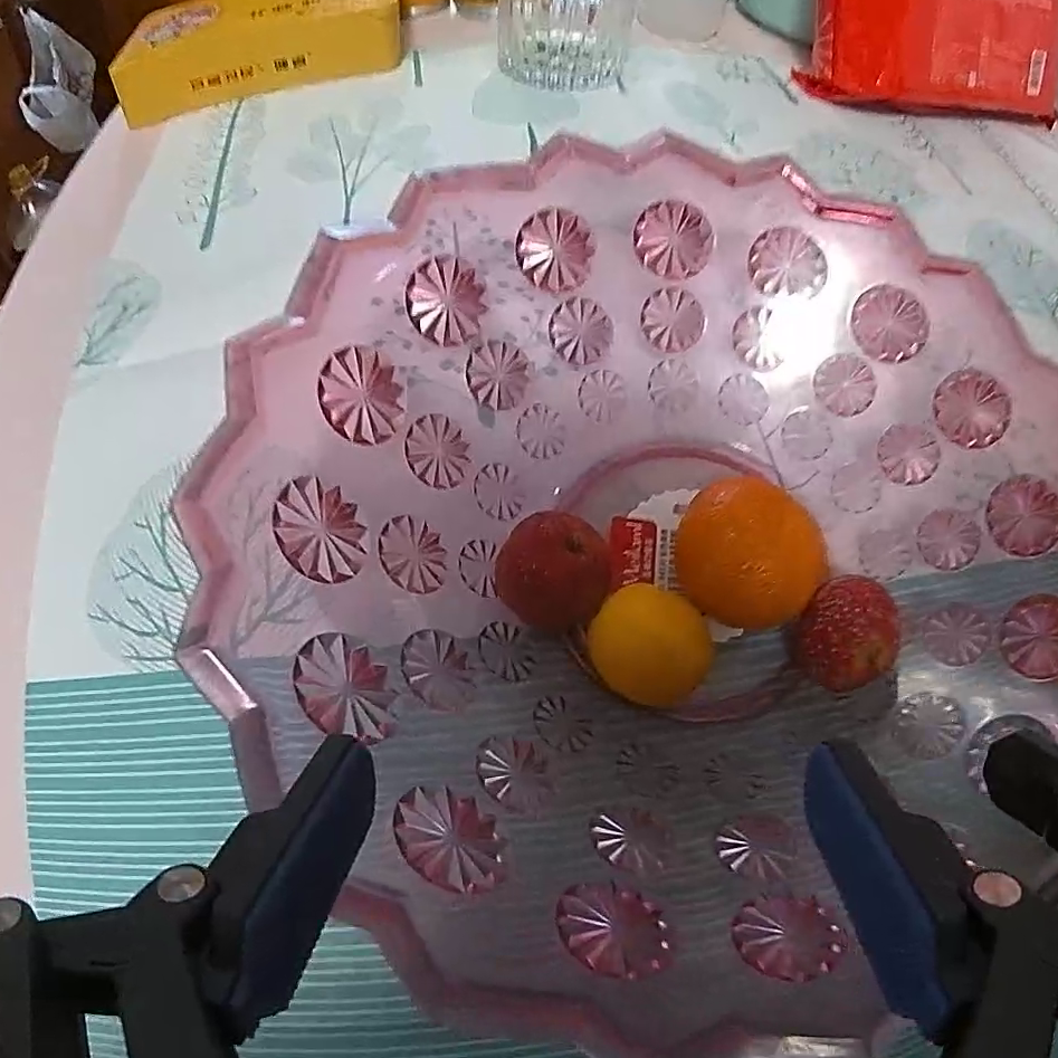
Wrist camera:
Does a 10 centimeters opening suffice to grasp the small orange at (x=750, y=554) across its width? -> Yes
